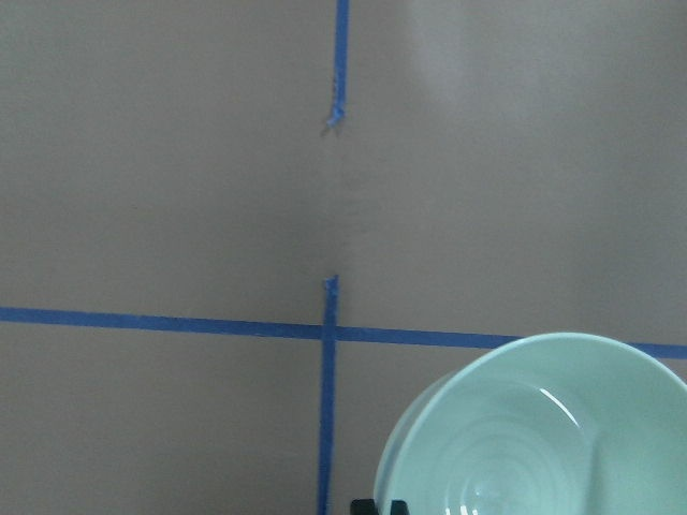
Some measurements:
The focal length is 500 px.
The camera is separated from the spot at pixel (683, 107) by 0.396 m.
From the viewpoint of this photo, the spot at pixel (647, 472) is 0.202 m away.
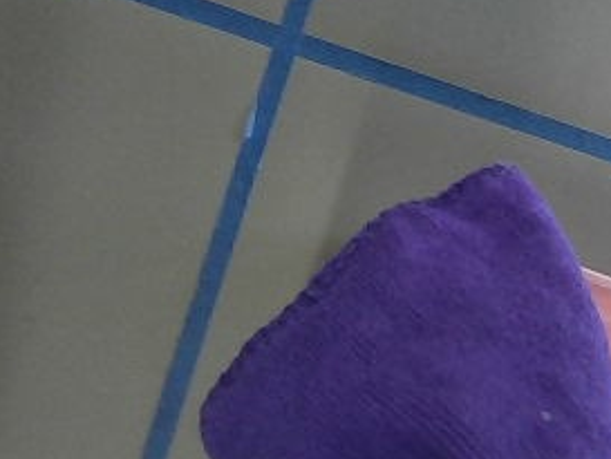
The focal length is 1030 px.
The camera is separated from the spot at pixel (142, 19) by 0.433 m.
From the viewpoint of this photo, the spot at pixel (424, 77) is 0.447 m away.
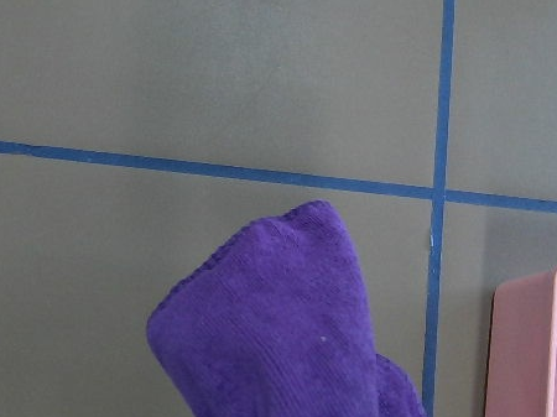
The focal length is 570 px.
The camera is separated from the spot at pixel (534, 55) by 0.515 m.
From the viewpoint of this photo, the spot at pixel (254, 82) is 0.486 m away.
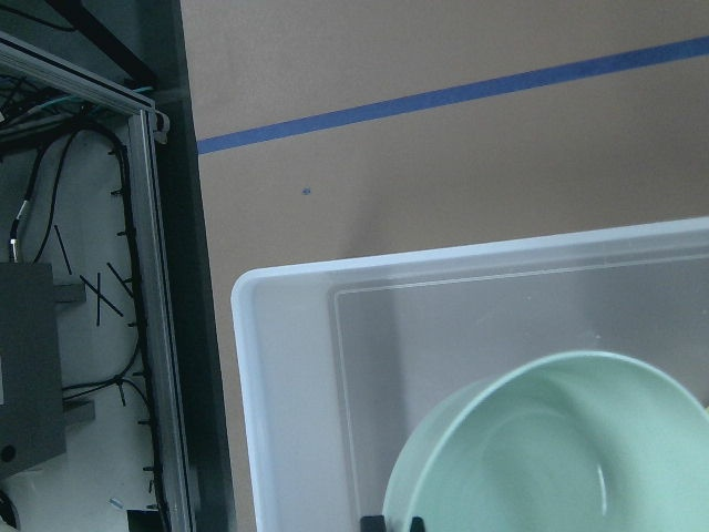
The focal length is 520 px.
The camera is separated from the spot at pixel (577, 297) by 0.292 m.
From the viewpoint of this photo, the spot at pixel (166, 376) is 1.212 m away.
